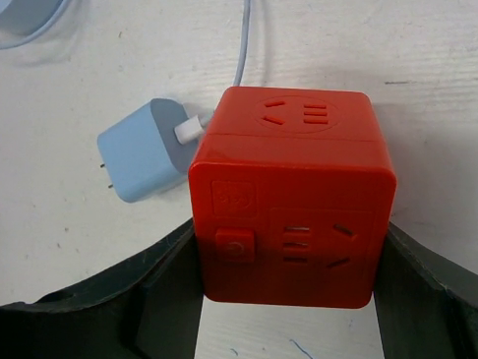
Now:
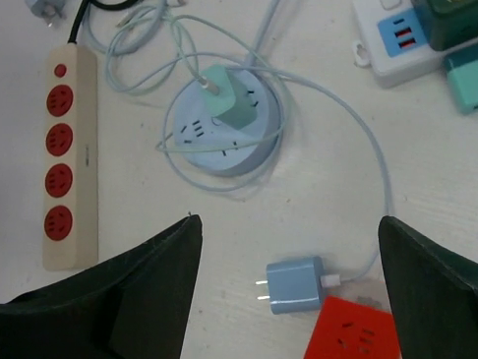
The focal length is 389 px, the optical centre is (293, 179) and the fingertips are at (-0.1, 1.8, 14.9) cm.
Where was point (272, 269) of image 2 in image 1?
[104, 138]
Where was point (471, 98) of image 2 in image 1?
out of view
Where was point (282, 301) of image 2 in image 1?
[132, 182]
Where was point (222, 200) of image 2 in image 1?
[44, 68]
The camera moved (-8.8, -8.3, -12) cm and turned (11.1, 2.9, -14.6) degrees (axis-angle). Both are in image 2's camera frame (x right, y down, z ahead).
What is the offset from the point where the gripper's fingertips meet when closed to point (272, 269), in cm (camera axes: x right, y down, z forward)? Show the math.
In image 1: (104, 138)
Lens distortion: small
Corrected for the turn = (104, 138) rotated by (-11.1, -2.9, 14.6) degrees = (89, 163)
Disparity in x = 89 - 272 = -183 px
Pixels from centre = 89 - 293 = -204 px
Depth = (focal length * move right - pixels from centre * move ahead) / disparity = (389 * (-8.8) - (-204) * (-12)) / (-183) = (-3423.2 - 2448) / (-183) = -5871.2 / (-183) = 32.1 cm
Right of the camera = (x - centre x) * depth / focal length = (272 - 293) * 32.1 / 389 = -1.7 cm
Down from the camera = (y - centre y) * depth / focal length = (269 - 179) * 32.1 / 389 = 7.4 cm
Offset = (right, down, depth) - fingertips = (-1.7, 7.4, 32.1) - (-0.1, 1.8, 14.9) = (-1.6, 5.6, 17.2) cm
Between the fingers? no
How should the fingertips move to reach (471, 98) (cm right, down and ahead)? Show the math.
In image 1: out of view, so can't triangulate
Estimated depth ≈ 29.0 cm
Right of the camera = (x - centre x) * depth / focal length = (471 - 293) * 29.0 / 389 = 13.3 cm
Down from the camera = (y - centre y) * depth / focal length = (98 - 179) * 29.0 / 389 = -6.0 cm
Offset = (right, down, depth) - fingertips = (13.3, -6.0, 29.0) - (-0.1, 1.8, 14.9) = (13.4, -7.8, 14.1) cm
Between the fingers? no
